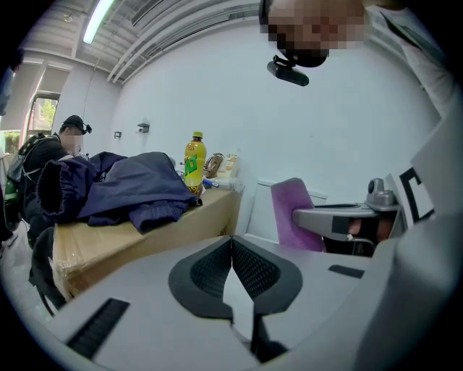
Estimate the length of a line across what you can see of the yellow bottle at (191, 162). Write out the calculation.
Physical span ≈ 5.6 cm
Endpoints: (184, 162), (203, 164)
Span in the image = √((203 − 184)² + (164 − 162)²) = 19 px
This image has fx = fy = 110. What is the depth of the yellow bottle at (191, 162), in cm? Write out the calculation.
Distance from the camera = focal length × physical span ÷ span in the image = 110 × 5.6 ÷ 19 = 32.4 cm
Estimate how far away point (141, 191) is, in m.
0.157
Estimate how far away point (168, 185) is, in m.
0.206
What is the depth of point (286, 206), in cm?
15.2
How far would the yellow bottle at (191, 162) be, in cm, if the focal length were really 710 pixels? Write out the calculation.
Distance from the camera = focal length × physical span ÷ span in the image = 710 × 5.6 ÷ 19 = 209.3 cm
